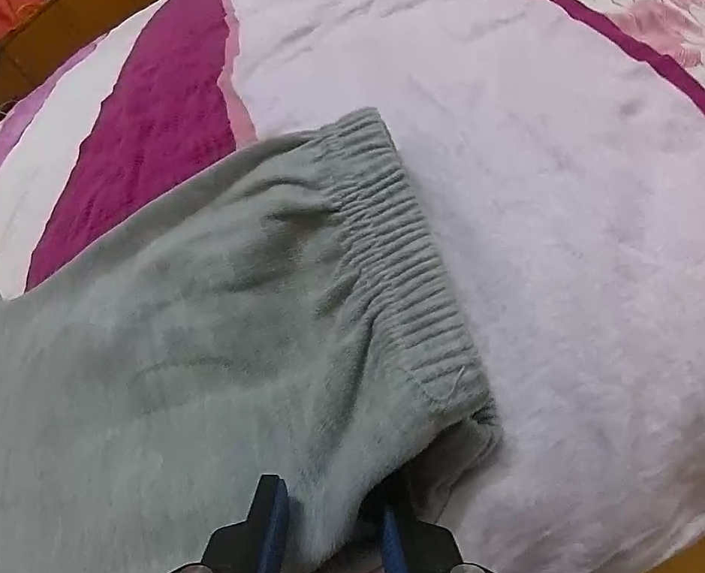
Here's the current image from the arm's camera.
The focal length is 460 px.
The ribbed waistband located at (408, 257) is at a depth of 12.7 cm.
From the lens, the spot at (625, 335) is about 11.2 cm away.
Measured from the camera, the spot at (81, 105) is 54.7 cm away.
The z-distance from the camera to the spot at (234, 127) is 25.6 cm.
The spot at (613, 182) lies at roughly 13.9 cm from the camera.
